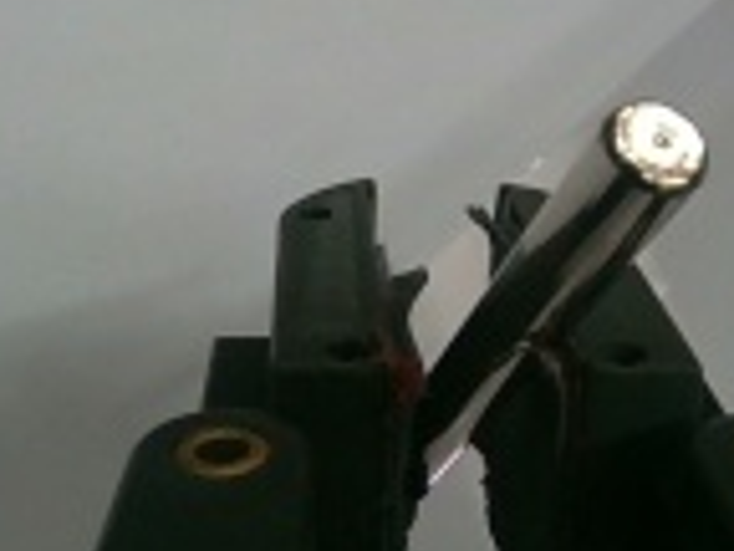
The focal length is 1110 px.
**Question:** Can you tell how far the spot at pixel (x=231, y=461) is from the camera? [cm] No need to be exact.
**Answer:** I'd say 7 cm.

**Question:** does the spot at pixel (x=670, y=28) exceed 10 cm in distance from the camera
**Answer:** Yes

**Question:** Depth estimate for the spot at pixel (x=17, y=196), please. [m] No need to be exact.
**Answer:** Its depth is about 0.15 m.

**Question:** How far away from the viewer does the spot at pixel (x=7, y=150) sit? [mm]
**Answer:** The camera is 149 mm from the spot at pixel (x=7, y=150).

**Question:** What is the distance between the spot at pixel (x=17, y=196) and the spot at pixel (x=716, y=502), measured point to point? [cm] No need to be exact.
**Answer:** Somewhere around 11 cm.

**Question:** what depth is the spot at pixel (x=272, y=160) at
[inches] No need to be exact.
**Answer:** Its depth is about 6 in.

